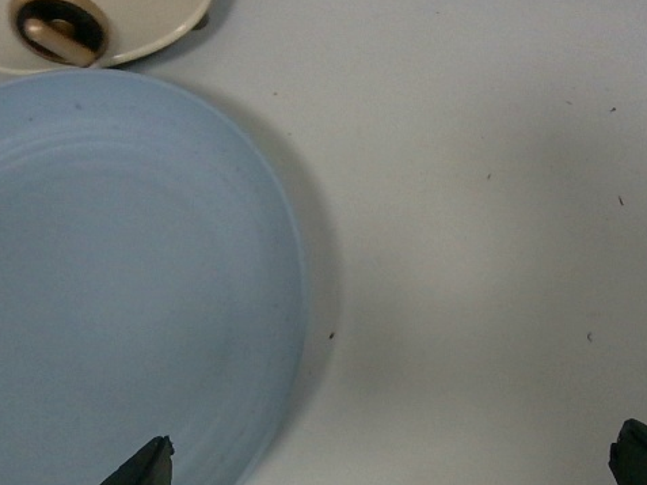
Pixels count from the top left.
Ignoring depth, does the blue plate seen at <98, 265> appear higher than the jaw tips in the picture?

Yes

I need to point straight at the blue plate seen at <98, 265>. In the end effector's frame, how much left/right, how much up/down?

Left by 11.2 cm, down by 3.2 cm

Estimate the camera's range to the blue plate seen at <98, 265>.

24.5 cm

